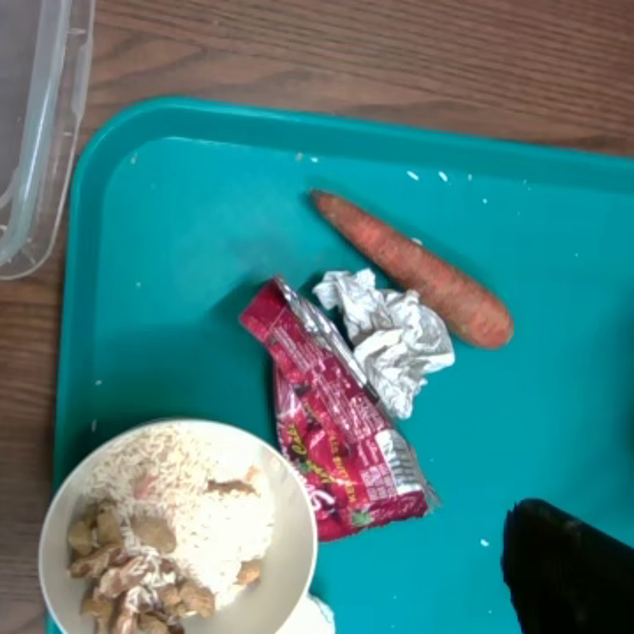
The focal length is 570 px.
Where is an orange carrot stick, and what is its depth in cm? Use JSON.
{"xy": [469, 307], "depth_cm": 27.9}
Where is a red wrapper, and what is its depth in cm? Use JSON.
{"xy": [344, 446], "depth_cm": 27.0}
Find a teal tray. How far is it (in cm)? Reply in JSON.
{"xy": [603, 238], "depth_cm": 32.2}
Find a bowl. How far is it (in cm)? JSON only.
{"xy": [261, 608], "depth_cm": 26.5}
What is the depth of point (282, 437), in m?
0.279
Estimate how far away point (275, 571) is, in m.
0.269
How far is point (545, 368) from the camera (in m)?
0.323
